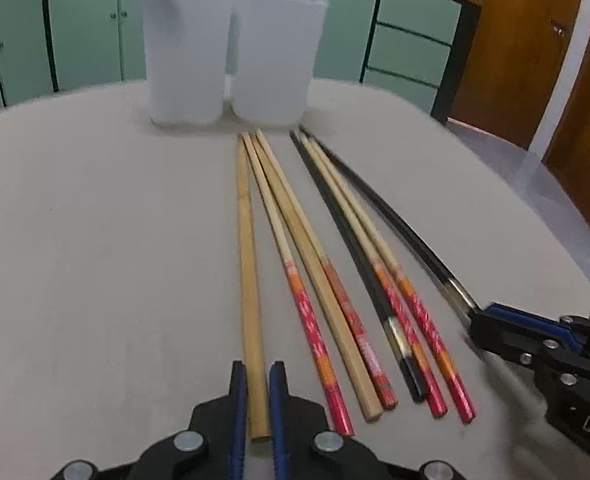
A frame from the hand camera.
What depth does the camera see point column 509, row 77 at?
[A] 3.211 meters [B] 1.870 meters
[B] 1.870 meters
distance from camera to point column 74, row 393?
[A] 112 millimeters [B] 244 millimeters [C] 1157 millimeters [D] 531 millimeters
[A] 112 millimeters
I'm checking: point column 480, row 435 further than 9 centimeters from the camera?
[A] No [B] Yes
[B] Yes
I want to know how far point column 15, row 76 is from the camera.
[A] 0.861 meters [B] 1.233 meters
[B] 1.233 meters
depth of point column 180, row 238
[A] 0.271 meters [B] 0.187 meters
[B] 0.187 meters
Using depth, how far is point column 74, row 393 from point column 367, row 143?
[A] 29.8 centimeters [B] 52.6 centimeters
[A] 29.8 centimeters
